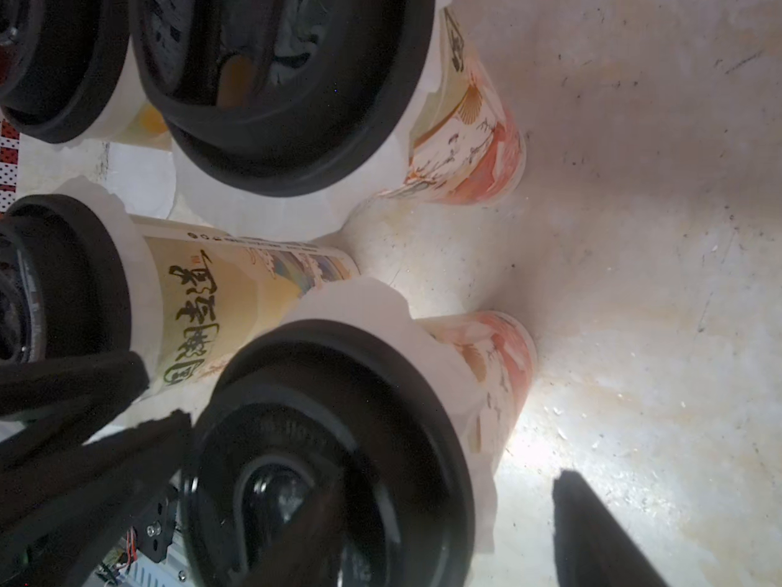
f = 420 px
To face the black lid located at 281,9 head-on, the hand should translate 4.0 cm left and 9.6 cm up.
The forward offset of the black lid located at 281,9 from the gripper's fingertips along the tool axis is 5.3 cm.
